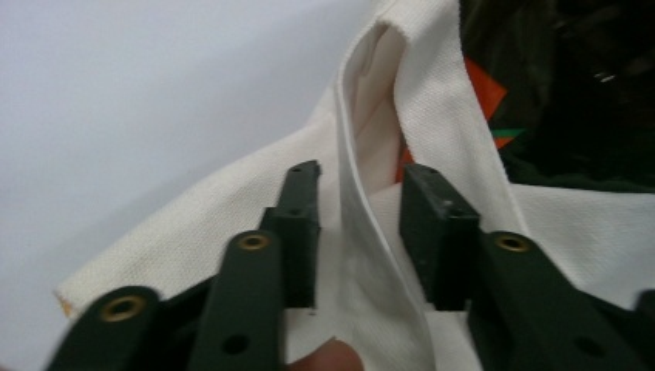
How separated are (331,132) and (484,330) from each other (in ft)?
0.372

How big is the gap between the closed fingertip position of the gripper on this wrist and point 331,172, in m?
0.038

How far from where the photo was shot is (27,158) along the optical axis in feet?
0.498

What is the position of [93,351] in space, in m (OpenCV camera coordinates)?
(-0.035, 0.025, 0.049)

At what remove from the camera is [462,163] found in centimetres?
13.6

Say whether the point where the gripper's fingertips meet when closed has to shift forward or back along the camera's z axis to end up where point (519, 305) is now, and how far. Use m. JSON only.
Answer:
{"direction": "back", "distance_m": 0.056}

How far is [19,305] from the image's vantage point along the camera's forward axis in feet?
0.417

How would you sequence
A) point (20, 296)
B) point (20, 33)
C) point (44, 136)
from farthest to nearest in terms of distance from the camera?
point (20, 33) > point (44, 136) > point (20, 296)

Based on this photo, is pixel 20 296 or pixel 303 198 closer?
pixel 303 198

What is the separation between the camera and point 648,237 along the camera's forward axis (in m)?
0.138

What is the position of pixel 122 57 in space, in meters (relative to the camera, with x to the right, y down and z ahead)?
(-0.113, -0.071, 0.184)

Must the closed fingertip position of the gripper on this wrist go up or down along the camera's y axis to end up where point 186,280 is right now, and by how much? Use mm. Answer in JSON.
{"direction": "down", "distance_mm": 32}

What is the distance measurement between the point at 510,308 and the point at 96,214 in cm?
16.0

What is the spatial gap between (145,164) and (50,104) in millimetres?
60

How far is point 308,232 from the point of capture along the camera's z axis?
78 millimetres

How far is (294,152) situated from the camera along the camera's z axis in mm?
155

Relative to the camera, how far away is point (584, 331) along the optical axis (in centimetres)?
5.0

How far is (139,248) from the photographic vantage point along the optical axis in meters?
0.118

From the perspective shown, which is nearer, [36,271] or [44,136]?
[36,271]

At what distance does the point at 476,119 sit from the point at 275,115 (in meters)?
0.101

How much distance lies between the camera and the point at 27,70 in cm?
17.1

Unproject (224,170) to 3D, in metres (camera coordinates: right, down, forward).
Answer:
(-0.045, -0.007, 0.147)

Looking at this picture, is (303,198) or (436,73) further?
(436,73)

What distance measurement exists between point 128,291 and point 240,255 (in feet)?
0.068

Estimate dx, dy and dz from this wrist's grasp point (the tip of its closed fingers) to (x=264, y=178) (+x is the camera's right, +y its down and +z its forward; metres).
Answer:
(-0.037, -0.005, 0.035)

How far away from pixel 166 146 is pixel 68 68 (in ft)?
0.236

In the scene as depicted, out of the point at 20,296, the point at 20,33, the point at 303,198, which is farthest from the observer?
the point at 20,33
